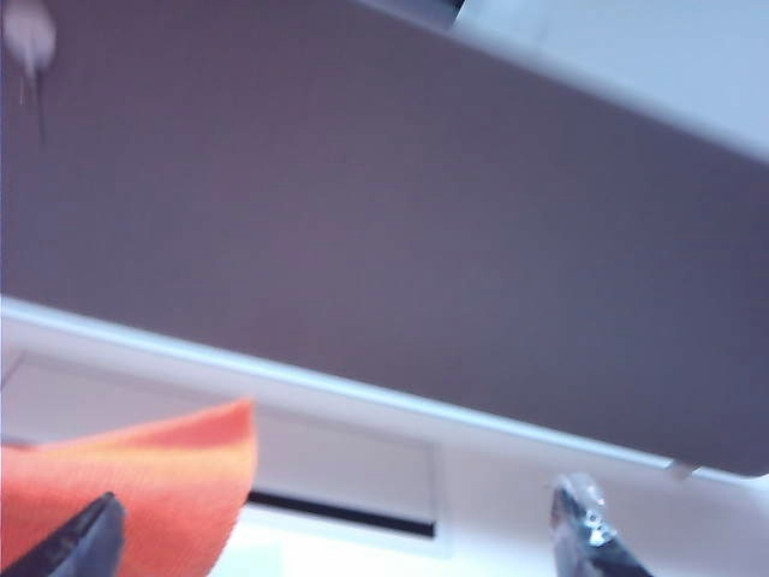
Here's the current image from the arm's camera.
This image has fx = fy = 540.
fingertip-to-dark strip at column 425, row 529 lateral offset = 3.4 centimeters to the right.
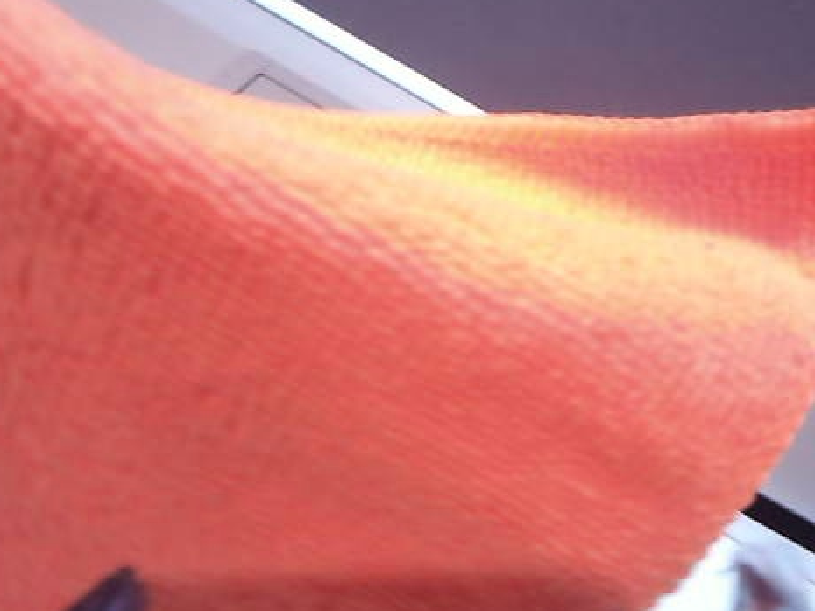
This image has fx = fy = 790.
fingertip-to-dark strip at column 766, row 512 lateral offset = 11.8 centimeters to the right.
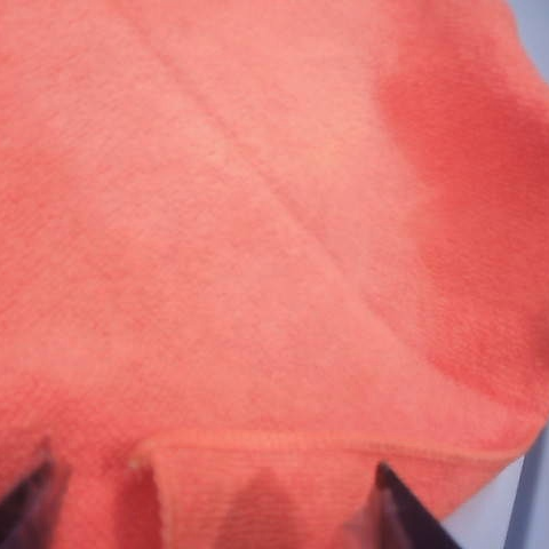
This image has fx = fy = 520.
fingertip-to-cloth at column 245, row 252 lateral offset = 0.3 centimeters to the right.
